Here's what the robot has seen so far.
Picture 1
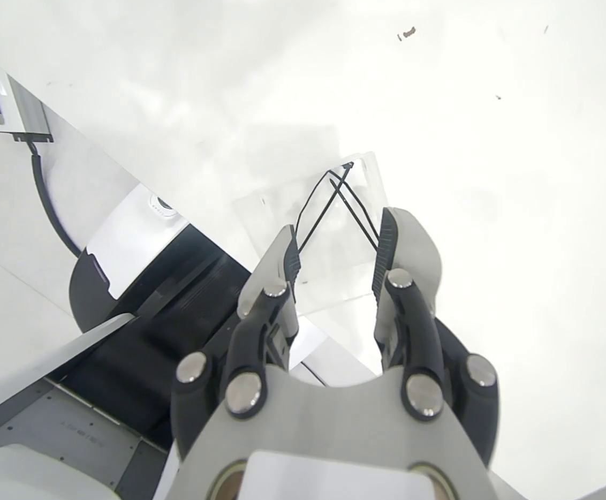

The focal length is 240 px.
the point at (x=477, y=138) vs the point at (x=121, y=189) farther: point at (x=121, y=189)
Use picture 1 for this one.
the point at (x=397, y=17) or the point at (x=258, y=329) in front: point at (x=258, y=329)
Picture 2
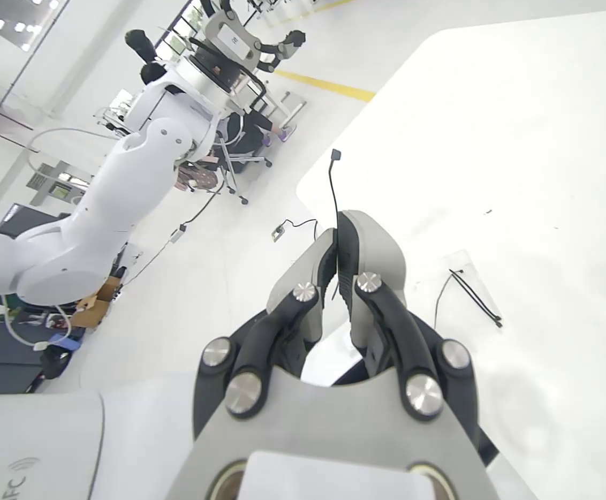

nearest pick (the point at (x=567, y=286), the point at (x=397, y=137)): point at (x=567, y=286)
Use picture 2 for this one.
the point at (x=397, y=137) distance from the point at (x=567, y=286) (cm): 41
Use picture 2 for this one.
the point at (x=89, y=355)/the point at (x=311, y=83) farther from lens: point at (x=89, y=355)
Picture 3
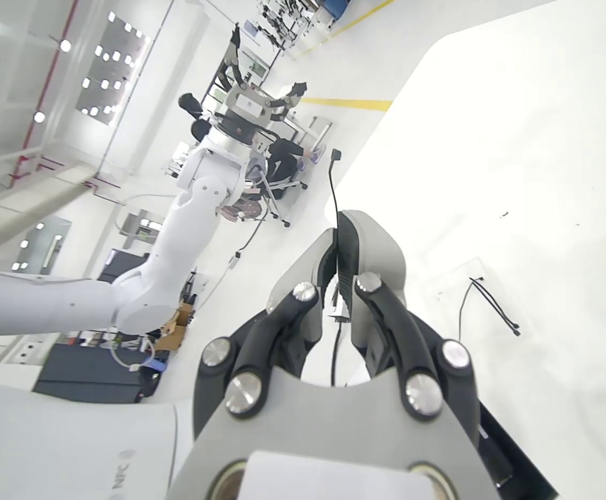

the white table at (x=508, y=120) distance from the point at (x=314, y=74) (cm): 459
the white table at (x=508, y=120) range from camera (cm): 33
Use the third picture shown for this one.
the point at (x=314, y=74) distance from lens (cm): 390
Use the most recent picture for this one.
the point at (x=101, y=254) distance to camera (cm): 644
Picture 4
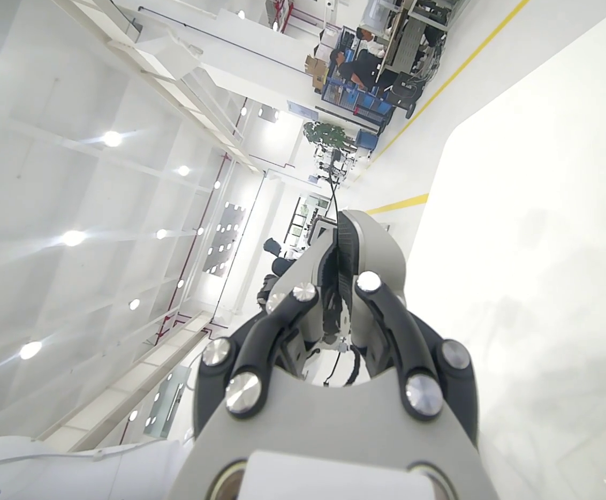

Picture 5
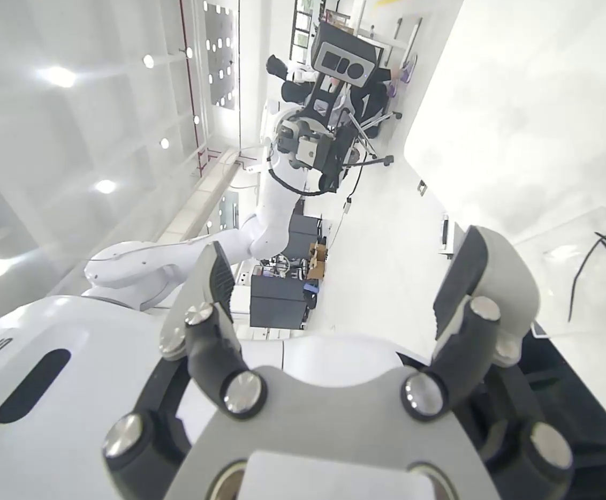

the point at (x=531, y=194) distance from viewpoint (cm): 24
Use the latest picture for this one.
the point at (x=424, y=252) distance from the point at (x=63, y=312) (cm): 163
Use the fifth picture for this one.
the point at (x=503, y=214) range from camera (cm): 28
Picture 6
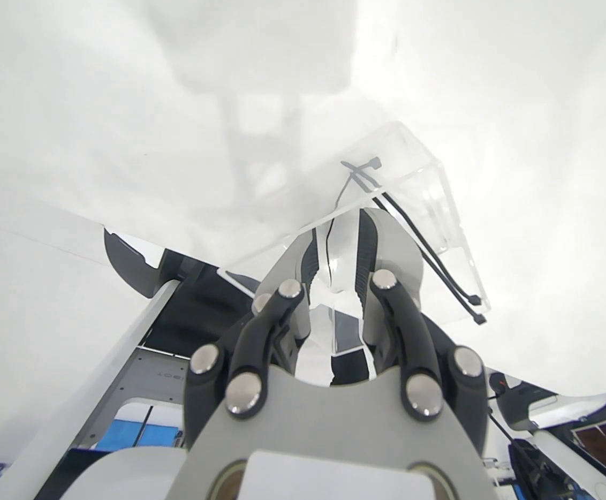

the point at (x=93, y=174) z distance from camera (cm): 13
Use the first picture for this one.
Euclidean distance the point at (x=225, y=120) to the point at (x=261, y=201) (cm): 6
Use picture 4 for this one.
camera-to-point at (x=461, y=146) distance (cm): 51
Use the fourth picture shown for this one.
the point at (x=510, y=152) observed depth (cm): 36
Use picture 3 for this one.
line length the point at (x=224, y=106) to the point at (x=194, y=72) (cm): 744
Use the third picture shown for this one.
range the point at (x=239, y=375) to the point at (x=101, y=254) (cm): 788
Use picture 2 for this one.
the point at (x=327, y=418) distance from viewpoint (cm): 6
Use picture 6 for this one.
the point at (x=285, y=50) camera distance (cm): 8
